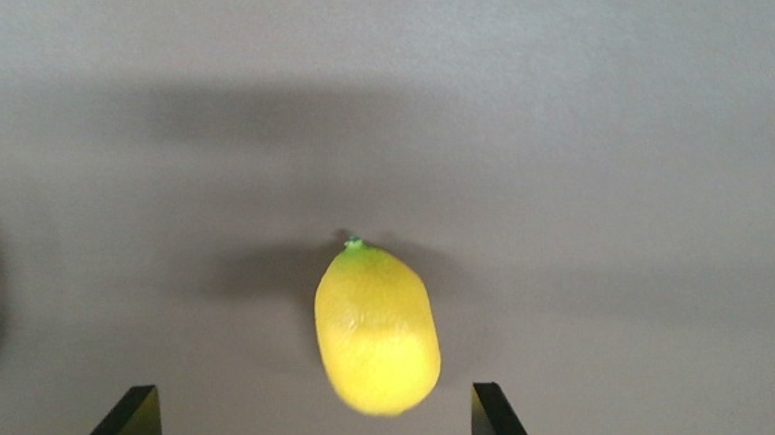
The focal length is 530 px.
Q1. Quick check: width of the lemon? Tell me briefly.
A1. Looks like 2.3 inches.

Q2. How far from the camera would you say the lemon is? Tell me briefly.
A2. I'd say 9.5 inches.

Q3. What's the end-to-end length of the lemon? Tell me briefly.
A3. My estimate is 3.5 inches.

